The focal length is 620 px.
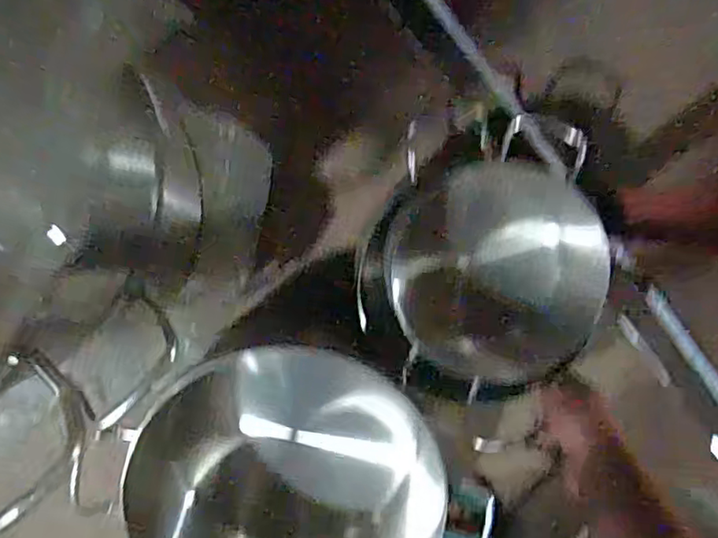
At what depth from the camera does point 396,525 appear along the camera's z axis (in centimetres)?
74.4

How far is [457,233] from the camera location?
0.69 m

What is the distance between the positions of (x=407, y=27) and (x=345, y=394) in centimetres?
44.3

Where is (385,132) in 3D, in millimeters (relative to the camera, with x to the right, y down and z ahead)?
(31, -159, 719)

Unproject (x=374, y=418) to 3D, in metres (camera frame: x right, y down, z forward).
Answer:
(0.019, 0.184, 0.760)

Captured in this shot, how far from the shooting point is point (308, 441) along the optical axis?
761 mm

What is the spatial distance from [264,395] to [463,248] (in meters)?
0.30

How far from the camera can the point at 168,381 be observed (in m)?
0.55

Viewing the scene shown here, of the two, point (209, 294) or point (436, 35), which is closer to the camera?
point (209, 294)

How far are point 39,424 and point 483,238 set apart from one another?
47.3 cm

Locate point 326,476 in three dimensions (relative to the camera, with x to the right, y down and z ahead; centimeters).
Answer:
(-4.0, 25.5, 75.9)

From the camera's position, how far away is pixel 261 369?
0.75m

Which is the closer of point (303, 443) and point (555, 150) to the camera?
point (555, 150)

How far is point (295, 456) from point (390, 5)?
0.55 meters

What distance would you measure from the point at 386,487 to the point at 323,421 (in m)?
0.11

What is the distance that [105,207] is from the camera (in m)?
0.48

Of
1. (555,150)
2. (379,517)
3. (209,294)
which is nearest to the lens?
(209,294)

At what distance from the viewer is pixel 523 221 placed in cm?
68.1

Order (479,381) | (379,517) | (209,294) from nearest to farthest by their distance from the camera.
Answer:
(209,294), (479,381), (379,517)

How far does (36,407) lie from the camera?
0.53m

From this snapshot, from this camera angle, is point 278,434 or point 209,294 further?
point 278,434

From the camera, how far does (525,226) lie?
26.83 inches

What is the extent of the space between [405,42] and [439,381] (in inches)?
15.36
